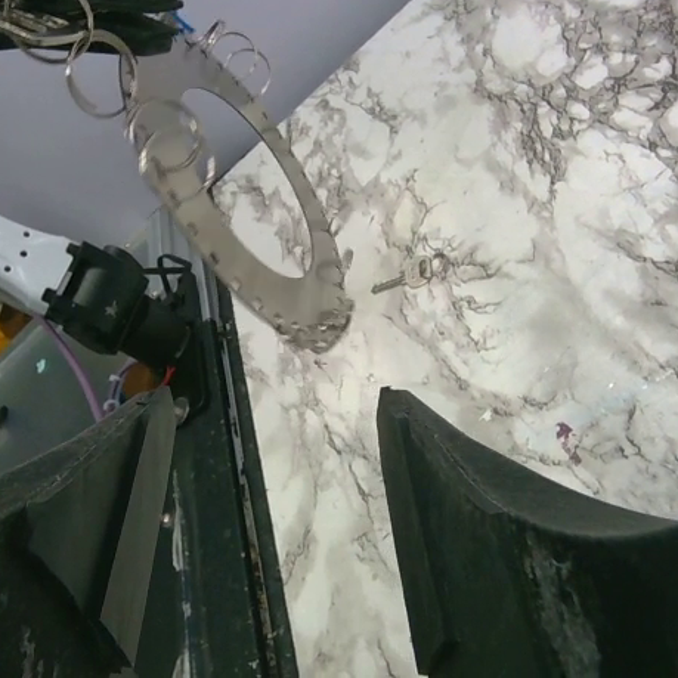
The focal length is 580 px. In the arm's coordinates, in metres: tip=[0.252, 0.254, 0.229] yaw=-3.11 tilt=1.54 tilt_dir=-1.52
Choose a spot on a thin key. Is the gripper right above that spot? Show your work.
Thin key: at (417, 272)
Going straight down, the gripper lands at: (557, 577)
Error right in the image ~ -0.040 m
Error up in the image ~ 0.225 m
Image right, in the arm's axes = (cos(yaw), sin(yaw)) = (cos(-3.11), sin(-3.11)) = (-1.000, -0.032)
Image up, in the arm's axes = (-sin(yaw), cos(yaw)) = (0.032, -1.000)
Move = error right * image right + error up * image up = -0.040 * (-1.000, -0.032) + 0.225 * (0.032, -1.000) = (0.047, -0.224) m
Target = tip + move = (0.252, 0.254) + (0.047, -0.224) = (0.299, 0.030) m
Distance to move = sqrt(0.047**2 + (-0.224)**2) = 0.229 m
Lined up (within 0.02 m)? 0.229 >= 0.02, so no
